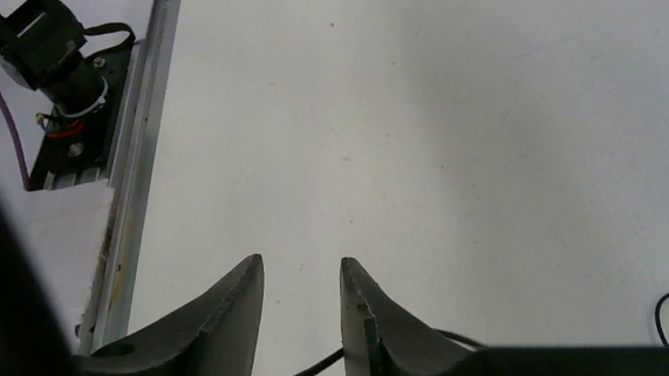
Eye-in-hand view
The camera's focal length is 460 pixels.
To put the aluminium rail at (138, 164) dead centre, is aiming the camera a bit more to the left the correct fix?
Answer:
yes
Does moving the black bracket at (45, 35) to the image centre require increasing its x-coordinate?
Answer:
yes
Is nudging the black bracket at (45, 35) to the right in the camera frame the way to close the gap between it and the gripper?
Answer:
yes
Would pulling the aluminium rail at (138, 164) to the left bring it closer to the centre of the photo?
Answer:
no
